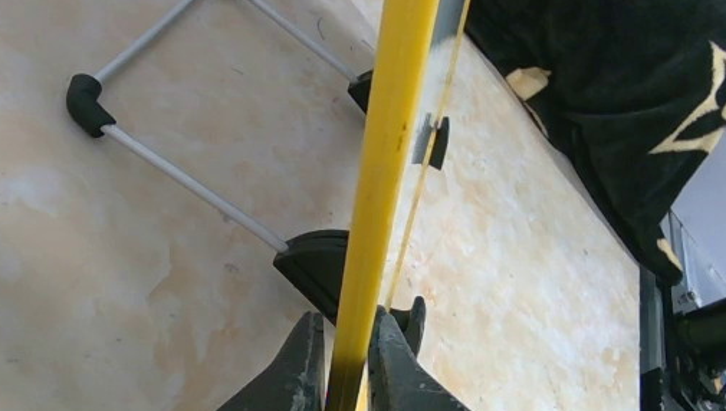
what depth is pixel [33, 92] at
The depth is 221 mm.

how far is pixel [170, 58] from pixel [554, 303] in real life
Approximately 312 mm.

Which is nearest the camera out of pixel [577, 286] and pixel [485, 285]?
It looks like pixel [485, 285] is nearer.

